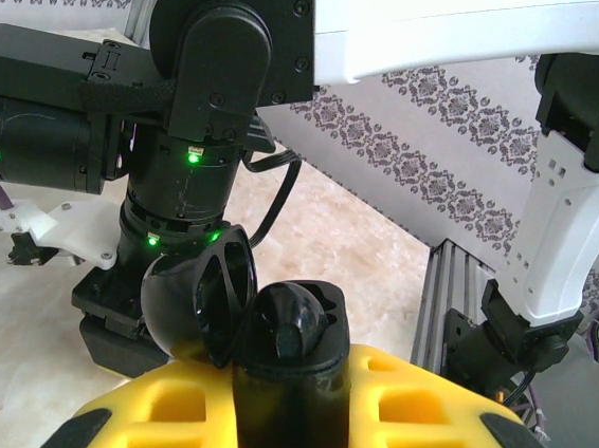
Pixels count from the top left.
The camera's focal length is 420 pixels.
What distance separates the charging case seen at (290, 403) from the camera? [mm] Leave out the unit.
64
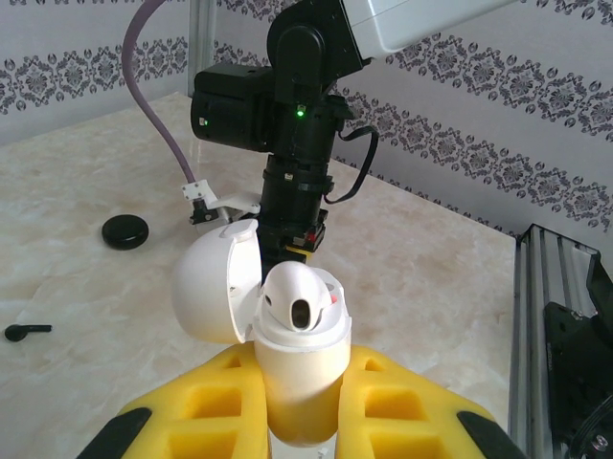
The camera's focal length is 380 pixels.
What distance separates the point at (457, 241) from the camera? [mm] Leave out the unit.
574
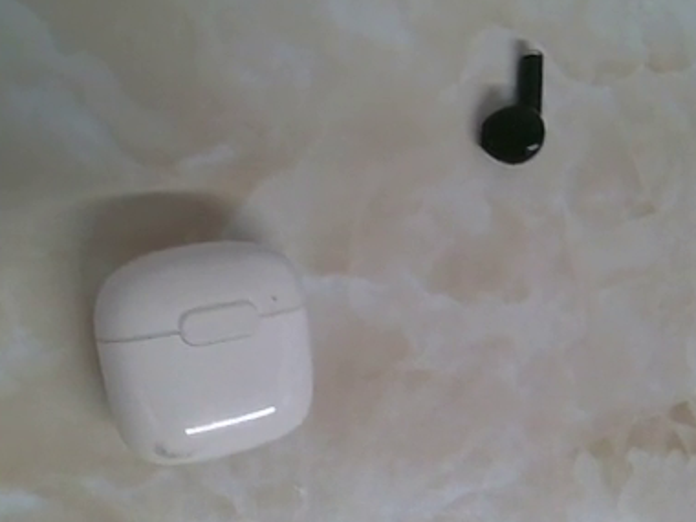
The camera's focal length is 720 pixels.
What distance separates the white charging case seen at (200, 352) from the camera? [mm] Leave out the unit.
145
